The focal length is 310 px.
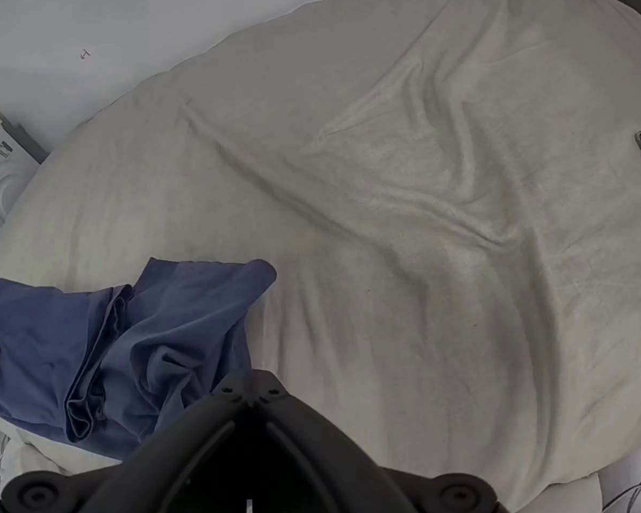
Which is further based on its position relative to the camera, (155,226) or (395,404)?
(155,226)

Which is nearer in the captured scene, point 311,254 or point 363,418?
point 363,418

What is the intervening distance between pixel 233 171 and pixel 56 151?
119.5 cm

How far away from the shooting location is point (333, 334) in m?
0.21

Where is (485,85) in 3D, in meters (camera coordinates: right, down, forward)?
(0.204, -0.189, 0.293)

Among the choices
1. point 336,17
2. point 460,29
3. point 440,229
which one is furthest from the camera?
point 336,17

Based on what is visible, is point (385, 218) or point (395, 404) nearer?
point (395, 404)

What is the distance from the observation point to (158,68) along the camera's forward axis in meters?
0.93

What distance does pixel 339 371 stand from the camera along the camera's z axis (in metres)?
0.20

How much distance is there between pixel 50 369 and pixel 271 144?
1.166 ft

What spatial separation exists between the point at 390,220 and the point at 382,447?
16.8cm

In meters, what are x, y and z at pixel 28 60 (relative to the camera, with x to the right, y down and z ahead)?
(-1.235, -0.880, 0.706)

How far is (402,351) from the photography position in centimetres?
19.5

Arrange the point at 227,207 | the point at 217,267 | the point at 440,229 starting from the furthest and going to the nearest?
the point at 227,207 → the point at 217,267 → the point at 440,229

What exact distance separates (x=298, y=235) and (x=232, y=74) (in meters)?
0.48

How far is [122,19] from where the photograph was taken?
73.2 cm

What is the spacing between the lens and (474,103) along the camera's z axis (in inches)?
11.08

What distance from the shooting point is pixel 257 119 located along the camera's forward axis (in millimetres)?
396

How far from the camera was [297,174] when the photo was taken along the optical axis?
310 millimetres

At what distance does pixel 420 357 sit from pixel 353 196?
5.88 inches

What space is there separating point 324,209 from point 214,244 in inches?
4.60

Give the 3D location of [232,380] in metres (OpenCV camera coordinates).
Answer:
(-0.028, 0.041, 0.093)

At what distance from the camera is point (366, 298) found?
222mm
